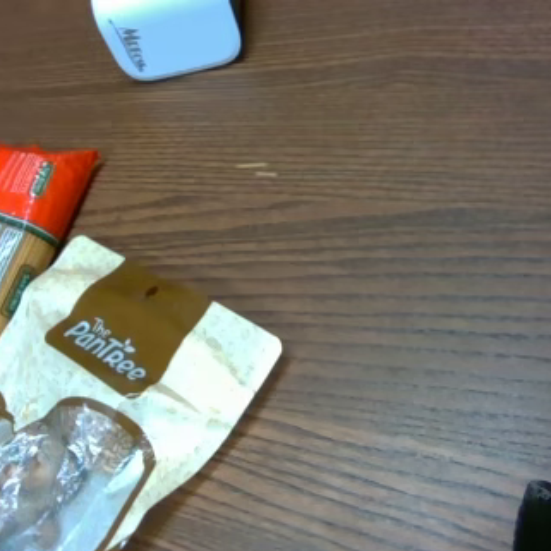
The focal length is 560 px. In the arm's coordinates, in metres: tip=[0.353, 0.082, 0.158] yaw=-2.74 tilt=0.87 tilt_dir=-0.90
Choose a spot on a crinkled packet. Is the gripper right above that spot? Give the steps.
Crinkled packet: pixel (124, 371)
Where the gripper would land: (357, 530)
Error right in the picture ~ -0.107 m
Error up in the picture ~ 0.073 m
Picture right, in the arm's axes = (cos(yaw), sin(yaw)) = (cos(-2.74), sin(-2.74)) = (-0.920, -0.391)
Picture up, in the arm's axes = (-sin(yaw), cos(yaw)) = (0.391, -0.920)
Move = error right * picture right + error up * picture up = -0.107 * (-0.920, -0.391) + 0.073 * (0.391, -0.920) = (0.127, -0.025) m
New position = tip + move = (0.353, 0.082) + (0.127, -0.025) = (0.480, 0.057) m
Length of the move = sqrt(0.127**2 + (-0.025)**2) = 0.129 m
Lined up (within 0.02 m)? 0.129 >= 0.02, so no
